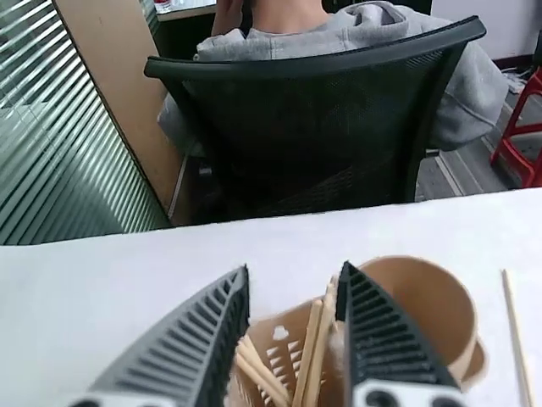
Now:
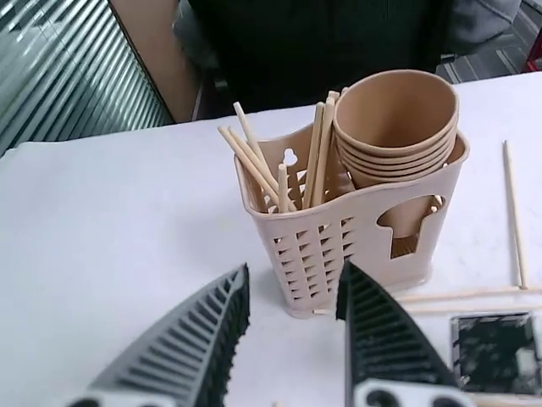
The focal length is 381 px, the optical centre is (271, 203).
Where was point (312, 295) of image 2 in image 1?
out of view
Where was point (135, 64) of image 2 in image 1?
[118, 143]
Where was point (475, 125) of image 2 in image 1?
[471, 251]
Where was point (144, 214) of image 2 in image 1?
[113, 346]
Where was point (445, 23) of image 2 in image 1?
[429, 124]
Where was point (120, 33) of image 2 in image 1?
[105, 115]
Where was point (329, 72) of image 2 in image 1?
[316, 168]
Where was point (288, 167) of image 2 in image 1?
[278, 343]
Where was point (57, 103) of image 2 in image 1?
[31, 191]
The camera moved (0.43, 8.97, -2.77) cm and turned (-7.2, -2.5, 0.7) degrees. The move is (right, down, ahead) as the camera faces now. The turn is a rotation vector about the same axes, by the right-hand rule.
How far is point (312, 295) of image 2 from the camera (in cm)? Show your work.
Match in image 1: out of view, so can't triangulate
Estimated depth ≈ 32.8 cm
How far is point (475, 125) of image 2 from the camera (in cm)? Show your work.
Match in image 1: (471, 251)
Lens distortion: small
Corrected for the turn = (471, 251) rotated by (7.2, 2.5, -0.7) degrees = (491, 201)
Parallax in y = 201 − 125 = 76 px
Pixels from centre = 201 − 203 = -2 px
Depth = (focal length × move down − pixels from centre × move ahead) / parallax = (381 × 8.97 − (-2) × (-2.77)) / 76 = (3417.57 − 5.54) / 76 = 3412.03 / 76 = 44.9 cm
